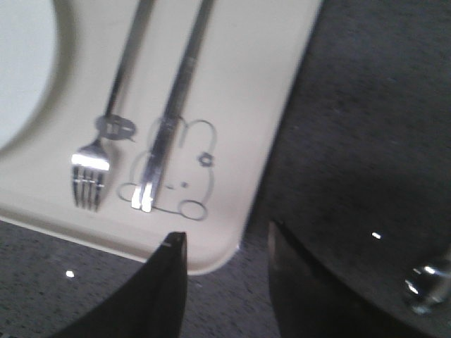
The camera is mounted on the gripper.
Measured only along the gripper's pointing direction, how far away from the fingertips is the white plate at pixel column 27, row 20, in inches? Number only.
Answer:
7.1
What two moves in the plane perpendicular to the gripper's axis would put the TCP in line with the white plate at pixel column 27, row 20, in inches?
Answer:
5.9 to the left; 3.0 up
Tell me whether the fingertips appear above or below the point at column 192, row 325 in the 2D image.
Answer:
above
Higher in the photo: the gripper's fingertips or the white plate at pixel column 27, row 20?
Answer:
the white plate at pixel column 27, row 20
